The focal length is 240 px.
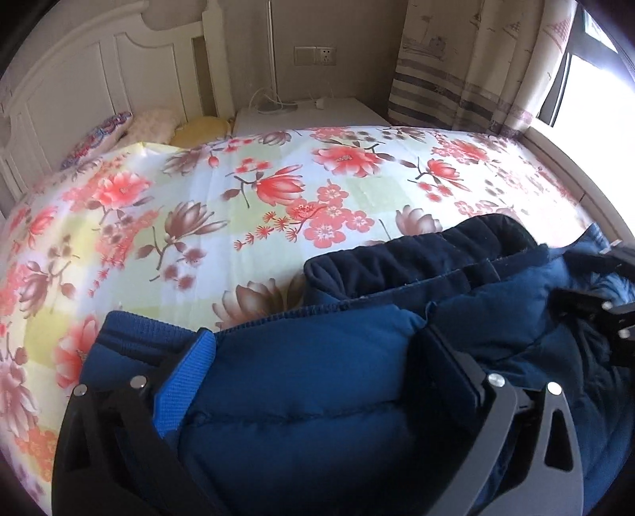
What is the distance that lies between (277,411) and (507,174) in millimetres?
399

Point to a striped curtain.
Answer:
(476, 71)

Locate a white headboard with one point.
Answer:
(99,71)

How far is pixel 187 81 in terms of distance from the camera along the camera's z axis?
614mm

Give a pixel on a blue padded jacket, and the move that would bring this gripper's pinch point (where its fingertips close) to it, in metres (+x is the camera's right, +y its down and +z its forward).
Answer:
(318, 405), offset (0.001, 0.025, -0.041)

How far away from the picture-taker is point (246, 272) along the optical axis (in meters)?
0.17

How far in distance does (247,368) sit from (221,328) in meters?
0.05

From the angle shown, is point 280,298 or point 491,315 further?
point 280,298

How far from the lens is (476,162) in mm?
273

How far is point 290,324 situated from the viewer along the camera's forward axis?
0.364ft

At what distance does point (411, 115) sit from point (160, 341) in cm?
86.5

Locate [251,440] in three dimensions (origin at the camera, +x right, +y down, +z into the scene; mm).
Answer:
(-27, 74, 80)

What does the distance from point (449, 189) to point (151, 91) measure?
0.99 metres

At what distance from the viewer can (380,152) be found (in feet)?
0.87

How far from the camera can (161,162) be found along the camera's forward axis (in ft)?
0.88

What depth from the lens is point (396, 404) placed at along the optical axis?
0.09 meters

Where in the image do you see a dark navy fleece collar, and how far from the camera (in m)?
(417, 254), 0.149 m

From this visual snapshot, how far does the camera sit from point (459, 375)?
0.07 metres

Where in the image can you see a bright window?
[587, 99]

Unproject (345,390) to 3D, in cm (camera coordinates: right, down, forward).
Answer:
(1.2, 5.4, 9.3)

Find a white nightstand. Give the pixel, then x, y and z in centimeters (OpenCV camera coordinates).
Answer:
(310,115), at (-2.1, -47.6, 69.6)

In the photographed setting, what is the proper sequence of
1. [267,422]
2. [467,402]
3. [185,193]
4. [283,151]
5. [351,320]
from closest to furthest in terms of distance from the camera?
1. [467,402]
2. [267,422]
3. [351,320]
4. [185,193]
5. [283,151]

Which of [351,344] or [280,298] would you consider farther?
[280,298]
